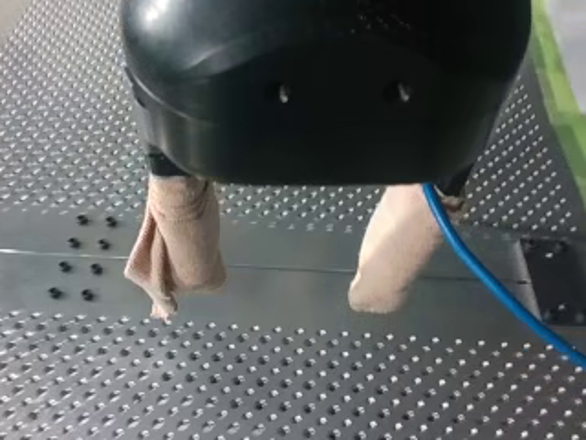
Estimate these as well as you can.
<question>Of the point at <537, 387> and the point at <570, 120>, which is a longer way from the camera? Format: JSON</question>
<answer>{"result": "point at <570, 120>"}</answer>
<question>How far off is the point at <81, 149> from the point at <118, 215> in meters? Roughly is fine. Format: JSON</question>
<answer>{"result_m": 0.12}</answer>
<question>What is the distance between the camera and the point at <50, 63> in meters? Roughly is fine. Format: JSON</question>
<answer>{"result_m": 0.75}</answer>
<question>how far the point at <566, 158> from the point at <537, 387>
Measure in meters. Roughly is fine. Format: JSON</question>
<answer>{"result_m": 0.31}</answer>
